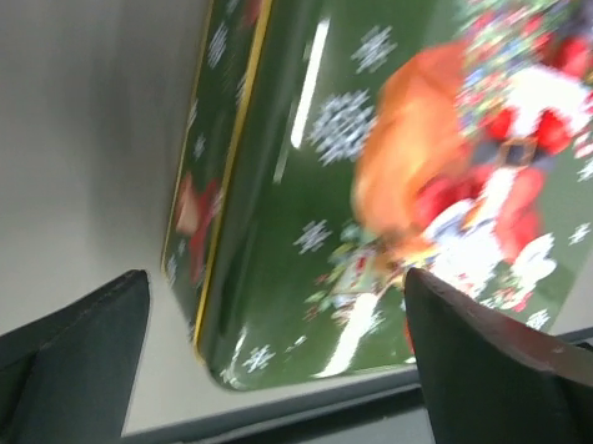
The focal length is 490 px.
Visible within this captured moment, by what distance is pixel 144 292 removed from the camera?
143 mm

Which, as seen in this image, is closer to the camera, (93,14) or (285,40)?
(285,40)

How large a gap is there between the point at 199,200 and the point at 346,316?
2.37 inches

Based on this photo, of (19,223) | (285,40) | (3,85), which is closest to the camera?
(285,40)

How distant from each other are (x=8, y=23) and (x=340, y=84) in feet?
0.308

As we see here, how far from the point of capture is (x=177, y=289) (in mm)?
170

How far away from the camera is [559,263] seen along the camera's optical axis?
0.665 ft

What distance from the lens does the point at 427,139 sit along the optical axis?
140mm

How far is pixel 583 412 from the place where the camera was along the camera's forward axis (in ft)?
0.208

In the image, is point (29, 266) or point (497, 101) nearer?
point (497, 101)

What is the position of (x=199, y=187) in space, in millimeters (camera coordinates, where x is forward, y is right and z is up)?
(154, -31, 11)

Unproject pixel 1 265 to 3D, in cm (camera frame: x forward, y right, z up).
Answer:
(16.1, -10.1, -1.5)

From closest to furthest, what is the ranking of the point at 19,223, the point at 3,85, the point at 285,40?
the point at 285,40
the point at 3,85
the point at 19,223

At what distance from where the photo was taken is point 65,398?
3.56 inches

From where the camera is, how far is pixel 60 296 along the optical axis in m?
0.176

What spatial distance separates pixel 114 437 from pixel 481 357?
0.088 m

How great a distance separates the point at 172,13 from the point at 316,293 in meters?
0.097

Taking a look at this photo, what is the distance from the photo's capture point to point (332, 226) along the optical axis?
14.0 centimetres

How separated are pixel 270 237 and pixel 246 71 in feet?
0.145

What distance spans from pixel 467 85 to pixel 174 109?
9.3 centimetres

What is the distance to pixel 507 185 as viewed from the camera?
16.4 centimetres

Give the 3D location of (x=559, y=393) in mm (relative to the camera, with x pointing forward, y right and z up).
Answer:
(69, 36, -24)
